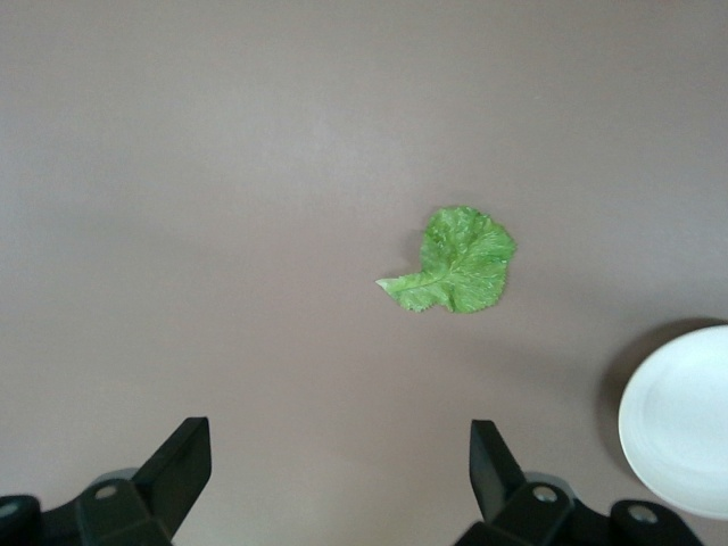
Question: Tell me how far into the scene the surface at (23, 296) sits, measured from the camera. Report lengths in centimetres. Answer in a sentence.
Answer: Looking through the camera, the surface at (23, 296) is about 67.4 cm away.

Question: Tell me how far into the scene the surface at (183, 71) sits, measured from the camera. Report lengths in centimetres. Answer in a sentence.
Answer: Looking through the camera, the surface at (183, 71) is about 57.6 cm away.

Question: Tell me how far into the scene the surface at (654, 340) sits, measured from the camera. Report lengths in centimetres. Answer in a sentence.
Answer: Looking through the camera, the surface at (654, 340) is about 51.6 cm away.

Question: Tell me how far into the scene the surface at (299, 133) sits, measured from the camera. Report lengths in centimetres. Answer in a sentence.
Answer: Looking through the camera, the surface at (299, 133) is about 55.9 cm away.

Question: Tell me how far into the scene the surface at (1, 150) sits, measured from the camera. Report lengths in centimetres. Answer in a sentence.
Answer: Looking through the camera, the surface at (1, 150) is about 64.4 cm away.

Question: Tell me how far into the scene the surface at (114, 113) sits, measured from the camera. Report lengths in centimetres. Answer in a sentence.
Answer: Looking through the camera, the surface at (114, 113) is about 60.2 cm away.

Question: Depth to the surface at (469, 258), please. Report lengths in centimetres. Answer in a sentence.
Answer: The depth of the surface at (469, 258) is 53.4 cm.

